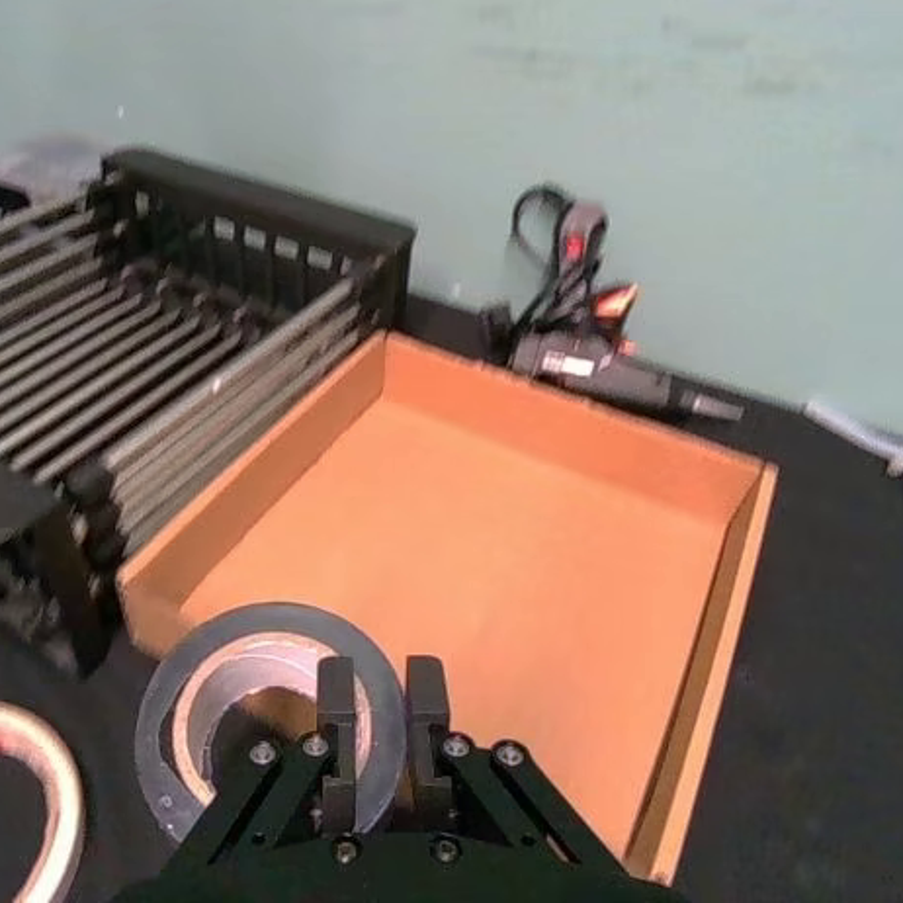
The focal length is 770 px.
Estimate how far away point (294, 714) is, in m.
0.262
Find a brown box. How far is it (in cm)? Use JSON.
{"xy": [532, 536], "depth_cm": 35.3}
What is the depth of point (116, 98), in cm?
58.5
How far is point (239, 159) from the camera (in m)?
0.551
